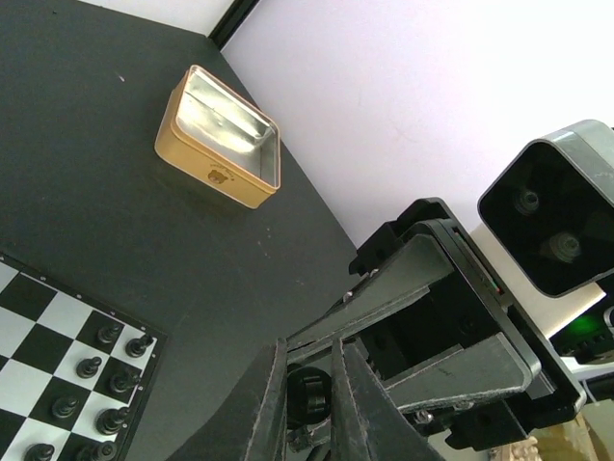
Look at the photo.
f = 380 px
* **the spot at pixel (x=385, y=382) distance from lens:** 4.7 inches
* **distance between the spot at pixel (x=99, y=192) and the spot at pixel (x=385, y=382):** 16.0 inches
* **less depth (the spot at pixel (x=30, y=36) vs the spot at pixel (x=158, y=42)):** the spot at pixel (x=30, y=36)
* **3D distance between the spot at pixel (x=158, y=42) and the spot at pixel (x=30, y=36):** 9.2 inches
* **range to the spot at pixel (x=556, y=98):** 24.0 inches
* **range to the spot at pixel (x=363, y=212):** 32.0 inches
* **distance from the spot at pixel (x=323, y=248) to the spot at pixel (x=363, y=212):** 6.5 inches
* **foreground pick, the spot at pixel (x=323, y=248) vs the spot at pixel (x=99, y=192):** the spot at pixel (x=99, y=192)
